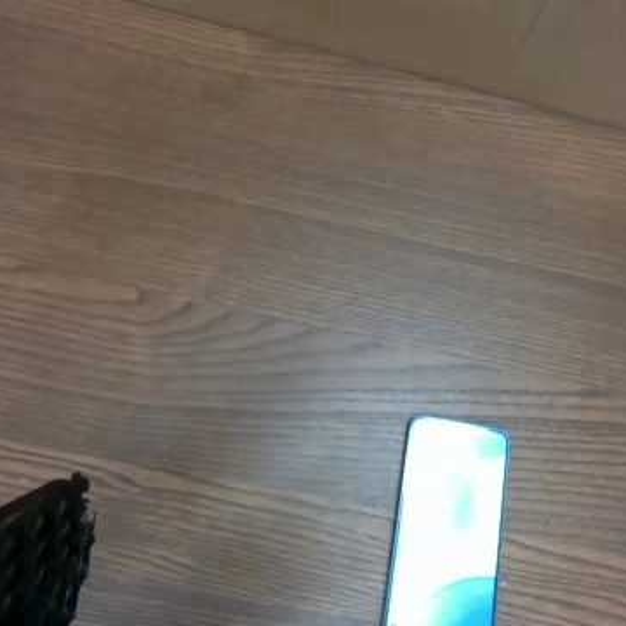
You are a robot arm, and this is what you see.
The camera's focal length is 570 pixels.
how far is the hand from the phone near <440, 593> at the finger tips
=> I estimate 33.4 centimetres.
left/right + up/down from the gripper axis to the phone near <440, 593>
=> The gripper should go 5.6 centimetres to the right and 26.8 centimetres down.
